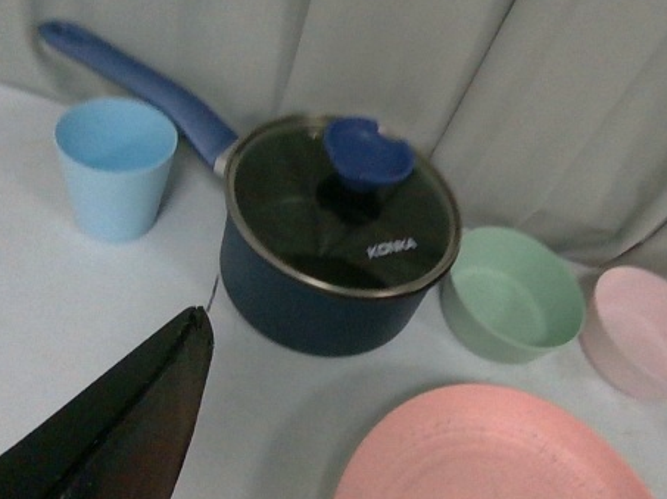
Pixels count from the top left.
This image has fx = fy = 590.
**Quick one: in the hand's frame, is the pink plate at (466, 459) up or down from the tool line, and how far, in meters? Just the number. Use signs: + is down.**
+0.277

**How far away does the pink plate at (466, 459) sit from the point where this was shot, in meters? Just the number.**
0.384

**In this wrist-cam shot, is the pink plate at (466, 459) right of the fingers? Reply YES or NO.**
YES

